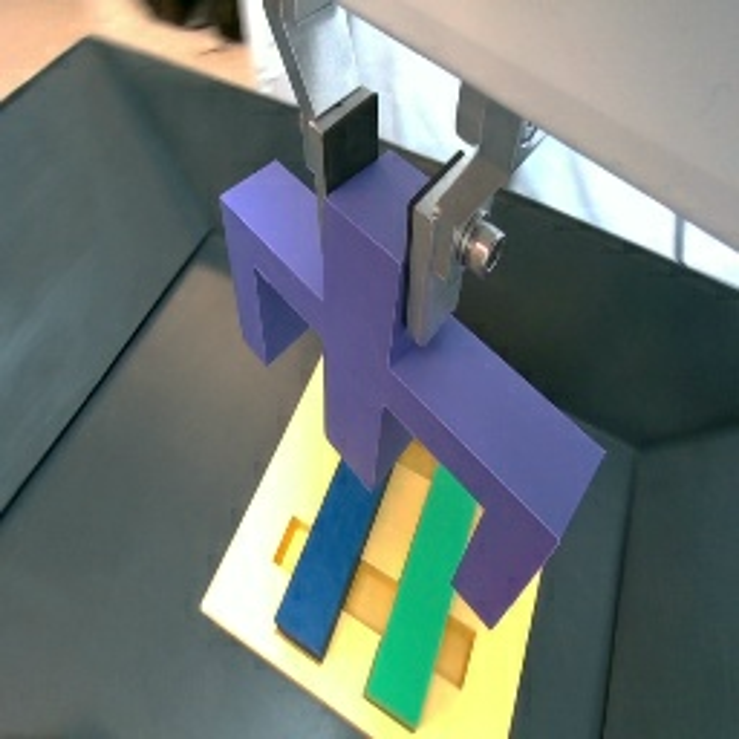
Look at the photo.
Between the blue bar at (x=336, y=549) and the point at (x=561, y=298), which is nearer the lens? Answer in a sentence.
In the depth comparison of the point at (x=561, y=298) and the blue bar at (x=336, y=549), the closer one is the blue bar at (x=336, y=549).
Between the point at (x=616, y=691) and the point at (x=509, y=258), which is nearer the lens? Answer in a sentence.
In the depth comparison of the point at (x=509, y=258) and the point at (x=616, y=691), the closer one is the point at (x=616, y=691).
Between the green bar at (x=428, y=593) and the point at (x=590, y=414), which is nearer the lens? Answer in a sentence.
In the depth comparison of the point at (x=590, y=414) and the green bar at (x=428, y=593), the closer one is the green bar at (x=428, y=593).
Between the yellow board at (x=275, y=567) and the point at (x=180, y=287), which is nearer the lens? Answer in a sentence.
In the depth comparison of the point at (x=180, y=287) and the yellow board at (x=275, y=567), the closer one is the yellow board at (x=275, y=567).
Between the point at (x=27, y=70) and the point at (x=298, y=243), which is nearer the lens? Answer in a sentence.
In the depth comparison of the point at (x=298, y=243) and the point at (x=27, y=70), the closer one is the point at (x=298, y=243).
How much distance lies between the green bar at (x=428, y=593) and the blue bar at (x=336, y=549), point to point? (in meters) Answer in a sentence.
A string stretched from the green bar at (x=428, y=593) to the blue bar at (x=336, y=549) would measure 0.070 m.
